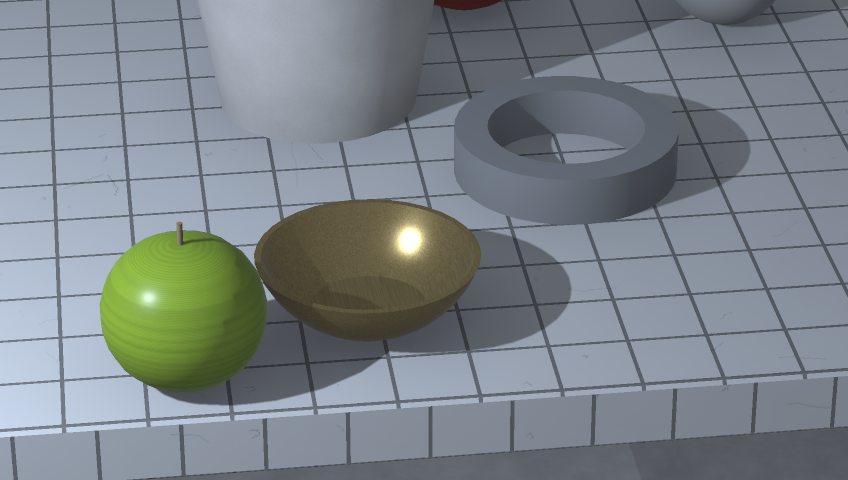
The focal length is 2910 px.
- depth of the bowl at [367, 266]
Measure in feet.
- In this image, the depth of the bowl at [367, 266] is roughly 4.3 feet.
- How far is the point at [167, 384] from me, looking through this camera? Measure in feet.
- Relative to the camera, the point at [167, 384] sits at a depth of 4.0 feet.
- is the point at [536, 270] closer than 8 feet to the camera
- Yes
